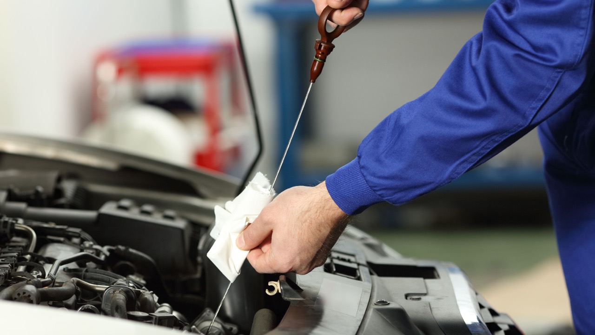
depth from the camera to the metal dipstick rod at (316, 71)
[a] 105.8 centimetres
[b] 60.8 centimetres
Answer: a
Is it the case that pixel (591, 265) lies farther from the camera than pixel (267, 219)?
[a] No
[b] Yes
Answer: b
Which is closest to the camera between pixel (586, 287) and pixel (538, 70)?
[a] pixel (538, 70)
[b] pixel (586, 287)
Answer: a
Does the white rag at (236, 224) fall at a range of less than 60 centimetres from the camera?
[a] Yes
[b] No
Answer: b
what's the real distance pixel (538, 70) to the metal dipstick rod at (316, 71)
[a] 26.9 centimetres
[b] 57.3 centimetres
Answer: a
